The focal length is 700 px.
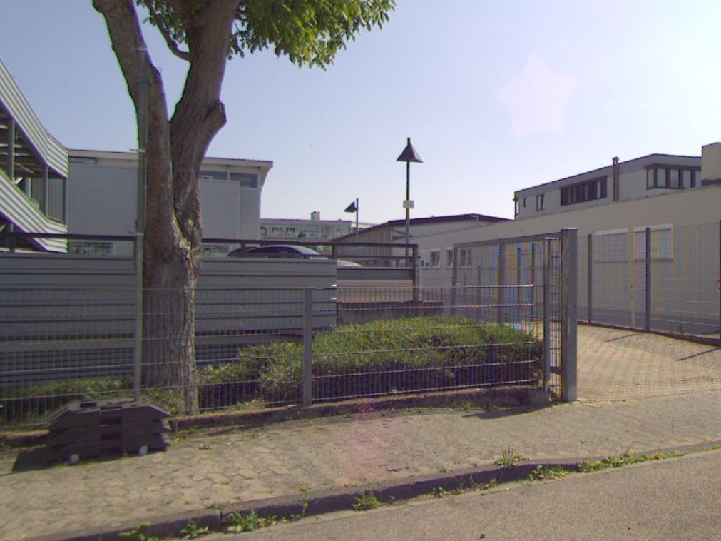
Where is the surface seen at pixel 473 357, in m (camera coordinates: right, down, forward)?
(1.30, 0.96, 7.96)

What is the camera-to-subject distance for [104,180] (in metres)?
50.5

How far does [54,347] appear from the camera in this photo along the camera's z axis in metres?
10.6

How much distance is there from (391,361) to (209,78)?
13.0 feet

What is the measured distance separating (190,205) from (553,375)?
197 inches

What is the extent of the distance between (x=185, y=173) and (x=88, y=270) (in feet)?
8.95

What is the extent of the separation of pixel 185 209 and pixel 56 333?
125 inches

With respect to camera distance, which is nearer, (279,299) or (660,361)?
(660,361)

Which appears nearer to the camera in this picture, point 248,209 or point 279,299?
point 279,299

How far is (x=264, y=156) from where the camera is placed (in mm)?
61897

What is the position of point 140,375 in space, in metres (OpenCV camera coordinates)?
(-2.36, 1.10, 8.30)

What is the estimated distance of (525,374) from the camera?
26.7 feet

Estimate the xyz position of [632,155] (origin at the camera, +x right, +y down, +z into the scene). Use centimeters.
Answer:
(2366, -957, 5806)

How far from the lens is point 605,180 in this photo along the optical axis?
62.7 metres

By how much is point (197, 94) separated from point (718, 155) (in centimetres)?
1361

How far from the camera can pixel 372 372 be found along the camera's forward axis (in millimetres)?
7518

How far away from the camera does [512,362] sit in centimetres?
814

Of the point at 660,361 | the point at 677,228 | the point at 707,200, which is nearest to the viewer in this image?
the point at 660,361

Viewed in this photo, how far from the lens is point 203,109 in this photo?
8691mm

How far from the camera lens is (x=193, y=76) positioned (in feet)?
28.5

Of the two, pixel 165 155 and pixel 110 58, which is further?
pixel 165 155

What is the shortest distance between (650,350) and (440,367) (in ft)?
16.4

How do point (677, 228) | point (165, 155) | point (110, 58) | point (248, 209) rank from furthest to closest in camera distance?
1. point (248, 209)
2. point (677, 228)
3. point (165, 155)
4. point (110, 58)
